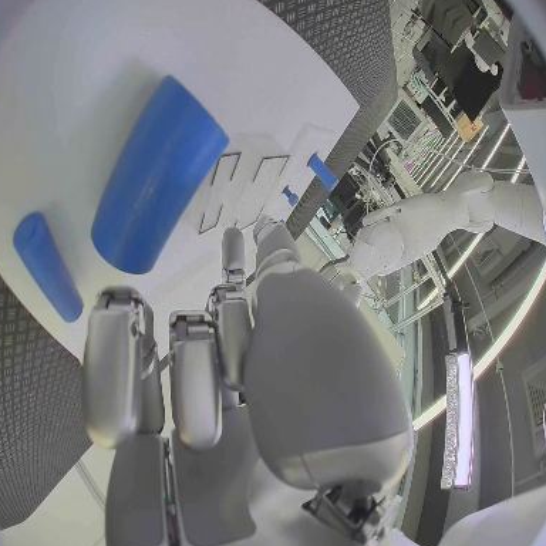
Query: How far away does the surface at (431, 327) sit from the point where this was shot? A rough figure will do.
Result: Somewhere near 262 centimeters.
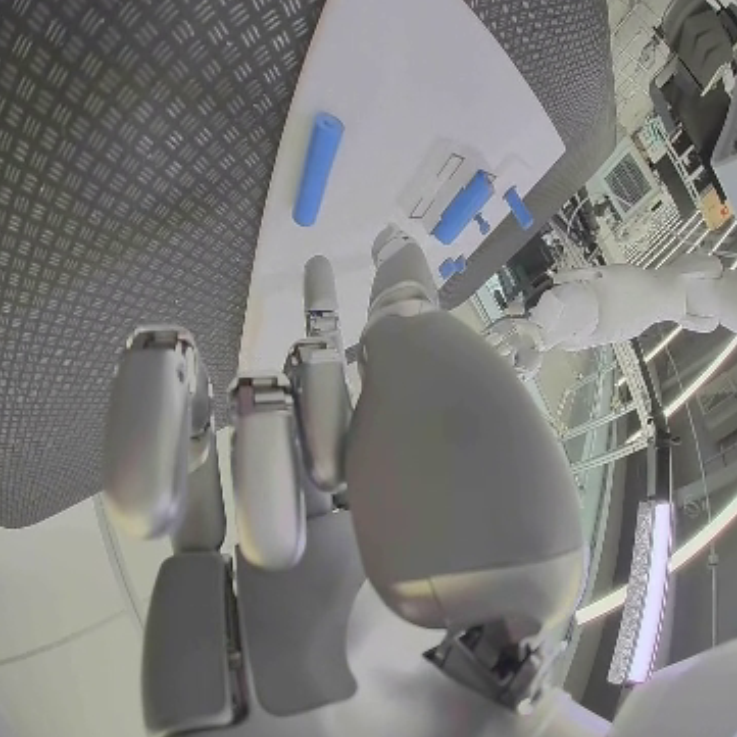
Query: How far away does the peg @ (319, 166) sit from the point where this was shot? A rough figure will do.
Result: Somewhere near 11 centimeters.
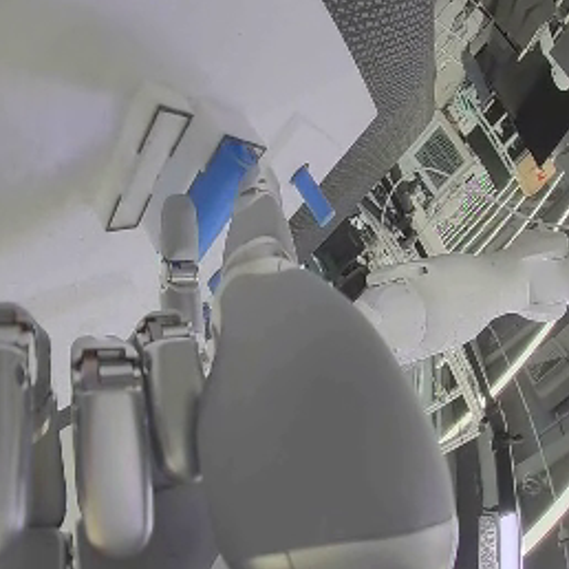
Query: How far away does the surface at (234, 14) sit from the point where this was shot? A rough figure will do.
Result: Somewhere near 10 centimeters.
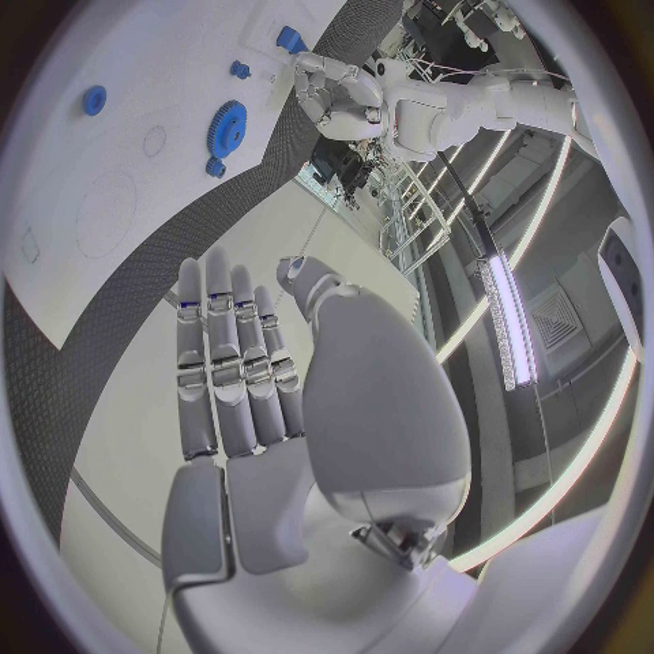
Query: How far away does the surface at (244, 150) sit from the point where this was shot? A rough figure will do.
Result: Somewhere near 21 centimeters.
